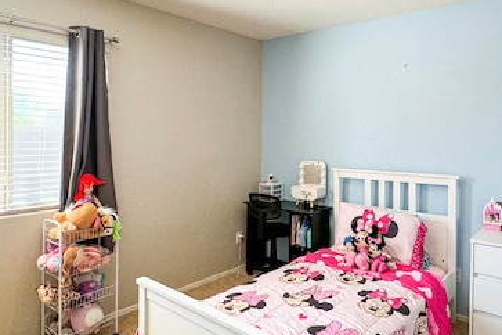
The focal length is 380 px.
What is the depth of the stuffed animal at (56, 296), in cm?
249.6
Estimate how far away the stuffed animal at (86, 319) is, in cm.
256.2
